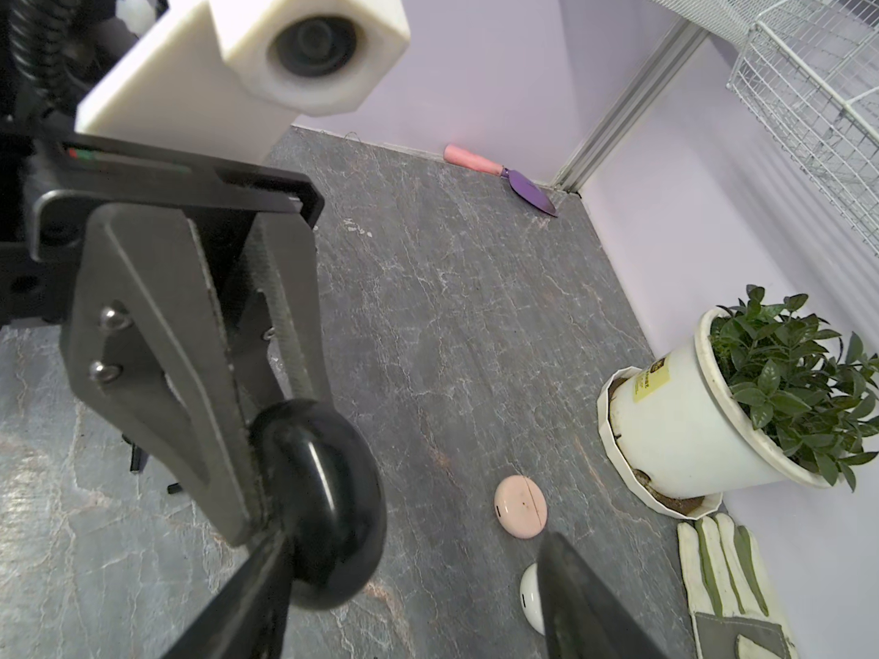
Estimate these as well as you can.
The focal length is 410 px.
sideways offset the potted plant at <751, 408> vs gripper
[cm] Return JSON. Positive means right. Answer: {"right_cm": 26.7}
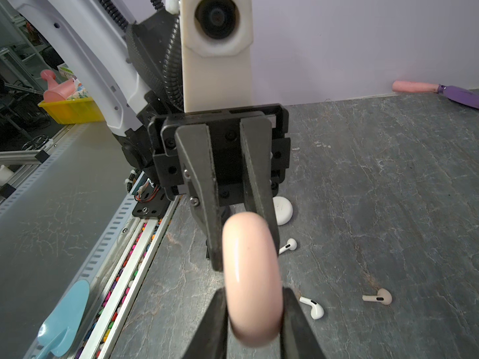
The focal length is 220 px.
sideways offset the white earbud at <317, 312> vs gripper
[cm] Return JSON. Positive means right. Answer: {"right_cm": 8.3}
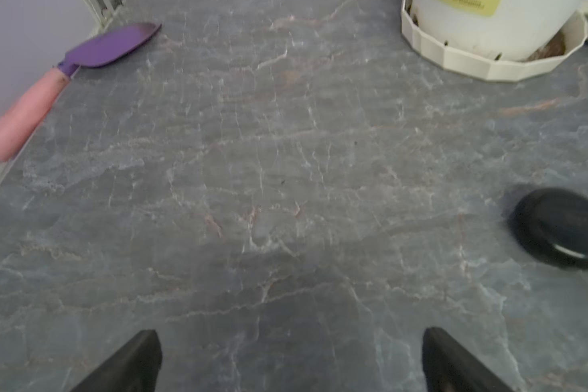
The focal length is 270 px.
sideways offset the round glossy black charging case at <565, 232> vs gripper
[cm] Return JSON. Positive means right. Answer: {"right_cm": 16.6}
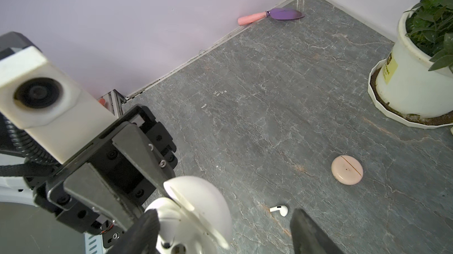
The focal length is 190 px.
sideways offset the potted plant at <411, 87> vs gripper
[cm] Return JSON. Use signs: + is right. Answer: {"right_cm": 32.4}
